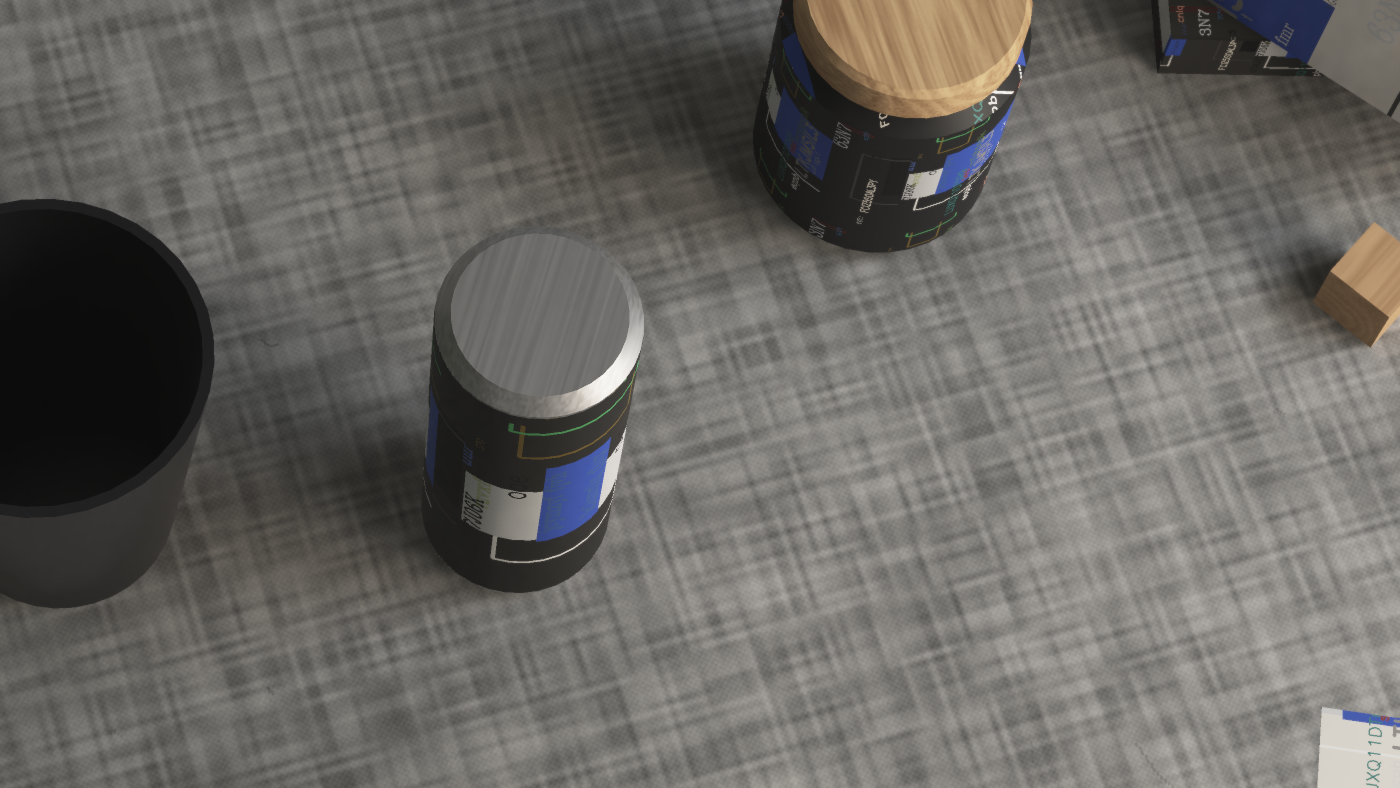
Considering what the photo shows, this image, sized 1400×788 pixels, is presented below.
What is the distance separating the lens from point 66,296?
40.67 inches

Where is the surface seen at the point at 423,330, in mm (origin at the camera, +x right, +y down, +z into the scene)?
(-80, -18, 1105)

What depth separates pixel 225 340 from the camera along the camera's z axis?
109.8 cm

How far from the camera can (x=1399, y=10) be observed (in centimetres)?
109.1

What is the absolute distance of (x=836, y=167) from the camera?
42.54 inches

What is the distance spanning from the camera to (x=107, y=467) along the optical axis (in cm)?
107.5

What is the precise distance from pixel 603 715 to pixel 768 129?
176 millimetres

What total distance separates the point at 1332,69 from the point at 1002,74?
0.135 m

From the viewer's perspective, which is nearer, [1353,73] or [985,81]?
[985,81]

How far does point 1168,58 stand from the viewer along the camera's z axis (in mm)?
1153

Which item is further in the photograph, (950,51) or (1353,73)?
(1353,73)

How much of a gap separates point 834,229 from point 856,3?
0.288 ft

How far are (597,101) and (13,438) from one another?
0.200m

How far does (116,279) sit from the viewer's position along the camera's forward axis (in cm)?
101.9

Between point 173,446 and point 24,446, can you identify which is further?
point 24,446

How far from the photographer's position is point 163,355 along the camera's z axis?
1.031 meters

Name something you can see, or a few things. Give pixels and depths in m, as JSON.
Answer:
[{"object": "block", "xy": [1365, 286], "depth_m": 1.114}]

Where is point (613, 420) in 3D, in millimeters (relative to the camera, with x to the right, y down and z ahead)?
(-22, 7, 983)
